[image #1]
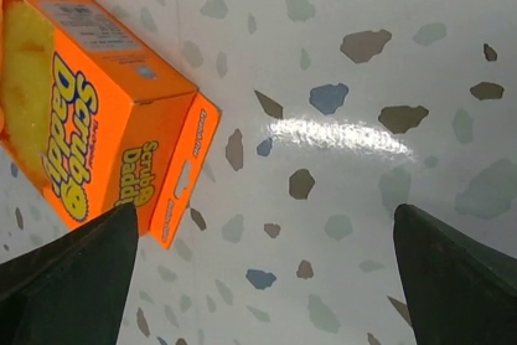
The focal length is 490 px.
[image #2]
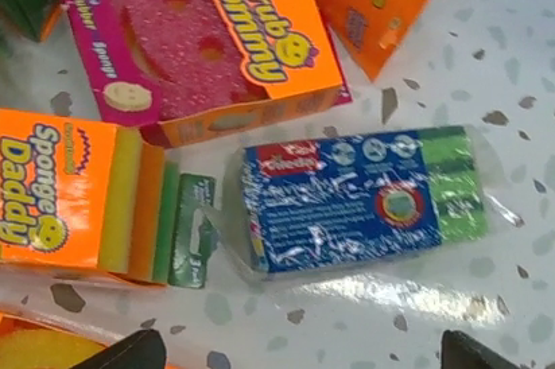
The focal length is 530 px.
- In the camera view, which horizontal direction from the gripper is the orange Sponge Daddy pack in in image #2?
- left
